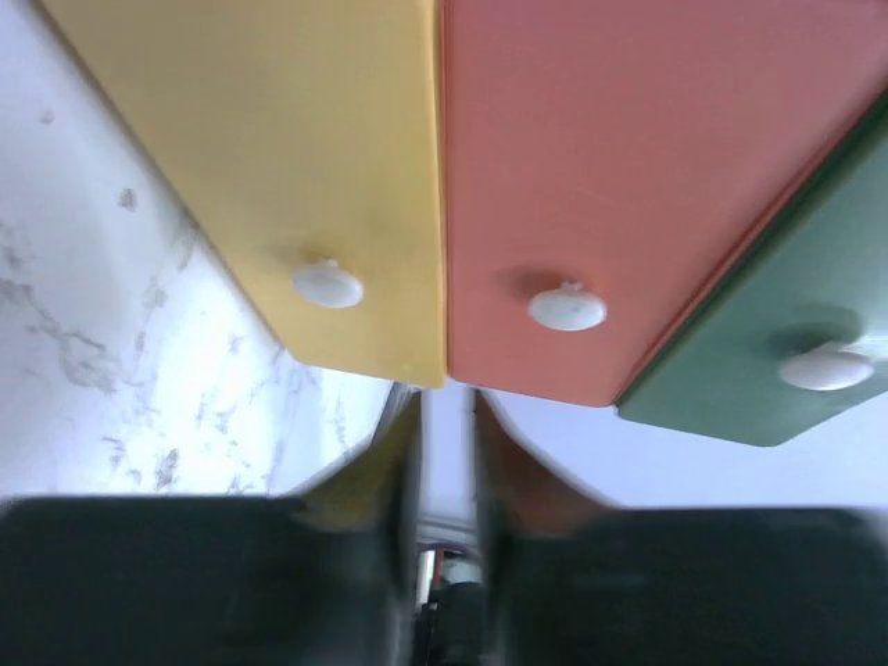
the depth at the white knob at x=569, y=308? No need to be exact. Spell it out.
one hundred fifty millimetres
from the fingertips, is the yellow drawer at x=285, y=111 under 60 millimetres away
no
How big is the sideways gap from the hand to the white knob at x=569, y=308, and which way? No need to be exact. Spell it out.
right: thirty-four millimetres
